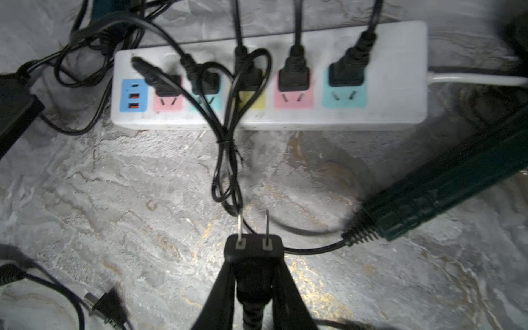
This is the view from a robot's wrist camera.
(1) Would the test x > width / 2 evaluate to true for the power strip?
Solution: yes
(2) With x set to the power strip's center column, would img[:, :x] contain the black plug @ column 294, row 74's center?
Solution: yes
